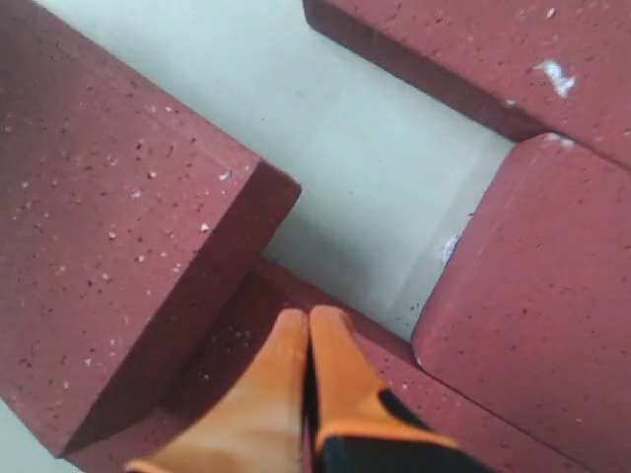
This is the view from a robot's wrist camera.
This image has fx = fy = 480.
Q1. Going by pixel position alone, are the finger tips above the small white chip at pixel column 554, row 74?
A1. No

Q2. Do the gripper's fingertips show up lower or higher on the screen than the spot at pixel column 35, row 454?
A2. Higher

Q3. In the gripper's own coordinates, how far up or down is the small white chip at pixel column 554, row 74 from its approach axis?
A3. Up: 56 mm

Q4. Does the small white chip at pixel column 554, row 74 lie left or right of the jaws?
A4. Right

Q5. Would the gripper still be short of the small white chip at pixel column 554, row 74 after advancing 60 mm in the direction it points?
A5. Yes

